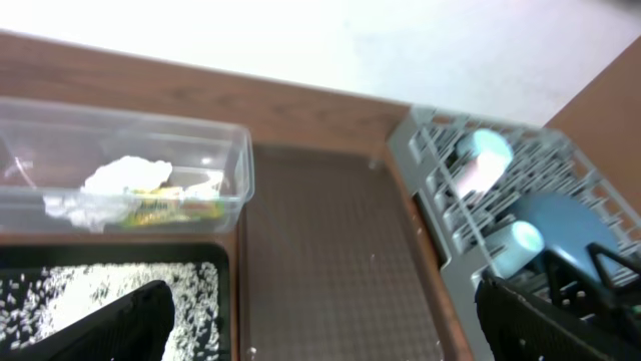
**Question:** How far in front of the tool tip does the black tray seen at column 23, row 259 sit along the tool axis, ignoring sideways offset, in centimetres?
**Answer:** 21.0 centimetres

**Question:** side-to-side offset of the black tray seen at column 23, row 259 from fingertips
[centimetres]
**Answer:** Left: 33.1 centimetres

